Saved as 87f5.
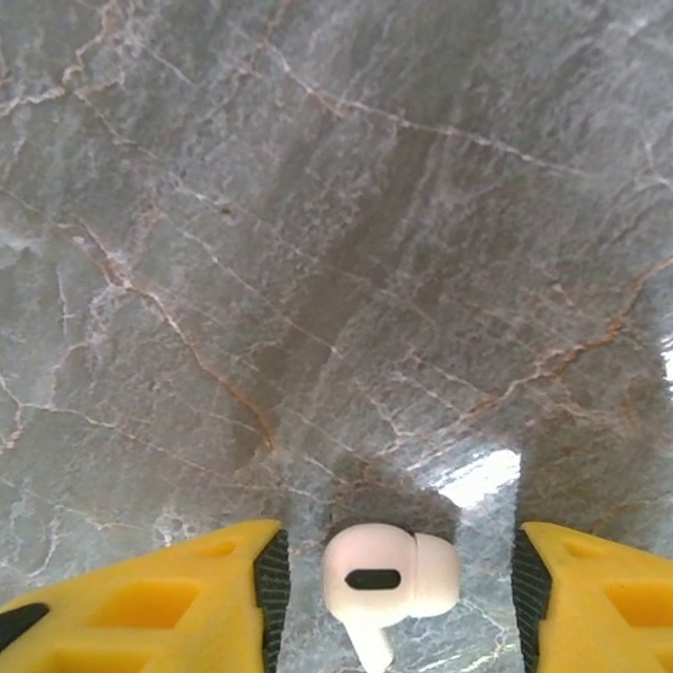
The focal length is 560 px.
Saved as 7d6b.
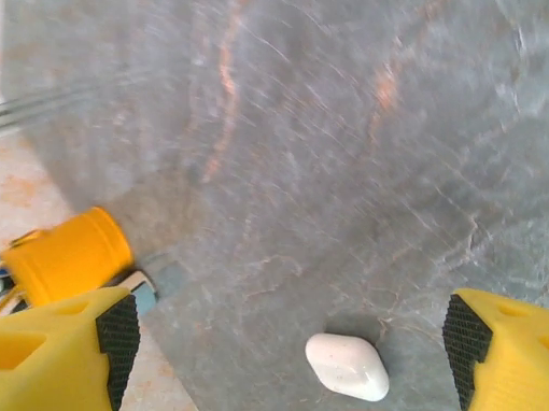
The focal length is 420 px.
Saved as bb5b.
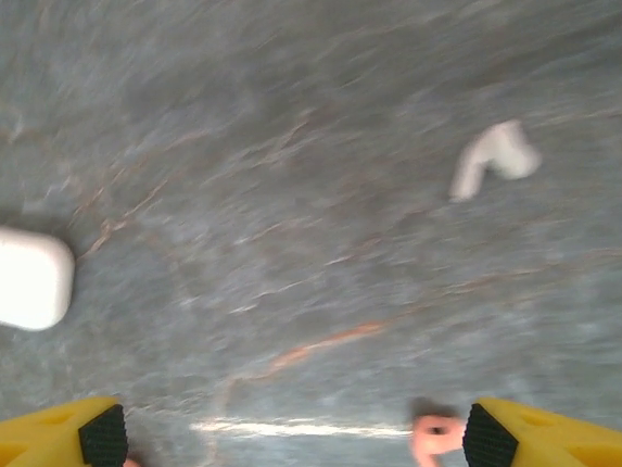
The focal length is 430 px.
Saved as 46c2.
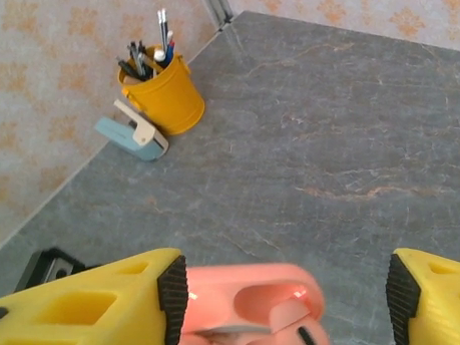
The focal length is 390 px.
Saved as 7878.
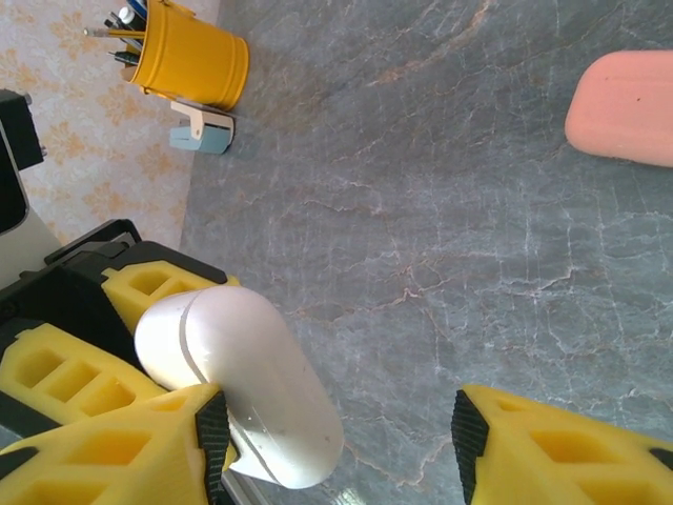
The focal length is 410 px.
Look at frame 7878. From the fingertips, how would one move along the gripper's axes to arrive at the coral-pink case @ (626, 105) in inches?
right 4.7 in, up 2.0 in, forward 4.4 in
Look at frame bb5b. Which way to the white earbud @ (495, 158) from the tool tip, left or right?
right
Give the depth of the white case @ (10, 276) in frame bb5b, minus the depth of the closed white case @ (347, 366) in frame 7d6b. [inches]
-3.3 in
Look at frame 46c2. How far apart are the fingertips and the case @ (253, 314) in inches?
about 2.0 in
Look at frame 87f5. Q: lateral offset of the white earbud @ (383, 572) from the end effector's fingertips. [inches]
left 0.1 in
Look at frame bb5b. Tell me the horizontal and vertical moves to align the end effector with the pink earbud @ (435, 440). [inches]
right 2.3 in, down 2.7 in
